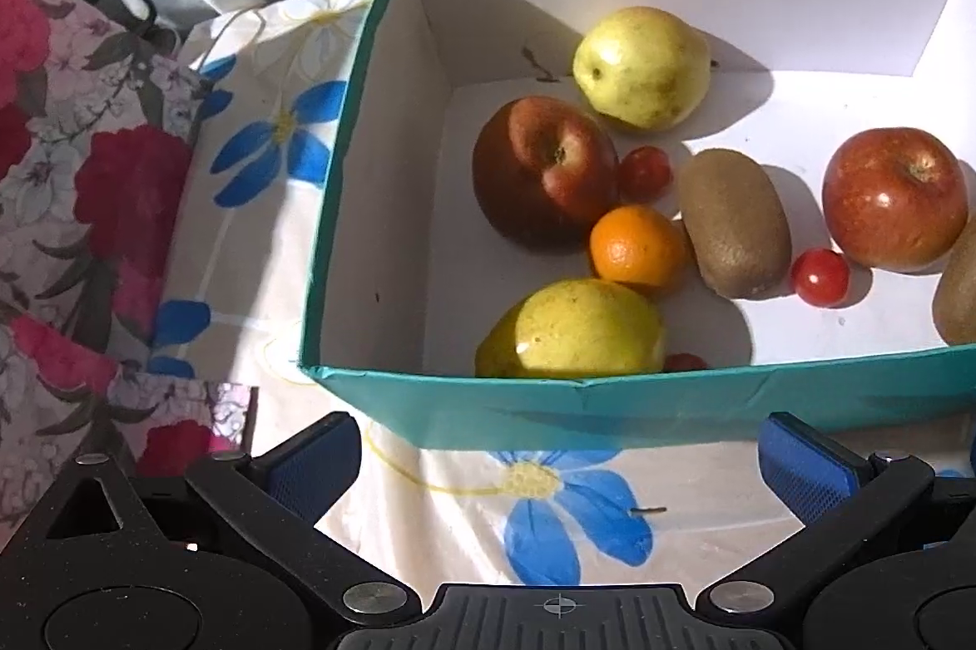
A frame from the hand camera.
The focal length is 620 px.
Planning a pinch grasp on the yellow-green pear near <641, 65>: how wide is it? Roughly is fine. Write numbers in words.

six centimetres

